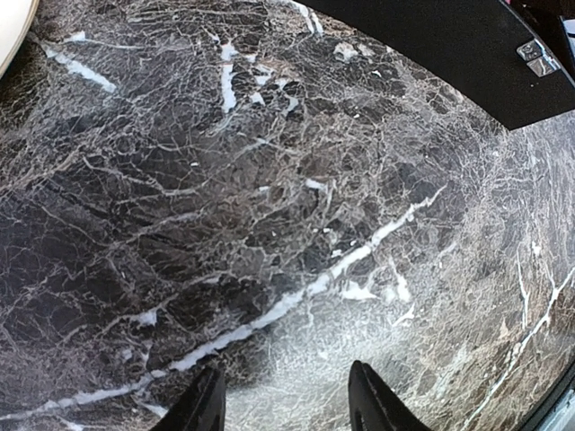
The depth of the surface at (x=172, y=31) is 12.8 centimeters.
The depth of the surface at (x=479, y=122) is 18.6 centimeters.
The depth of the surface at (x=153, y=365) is 11.4 centimeters.
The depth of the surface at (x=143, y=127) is 12.1 centimeters.
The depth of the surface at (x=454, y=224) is 16.8 centimeters.
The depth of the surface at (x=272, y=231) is 13.4 centimeters.
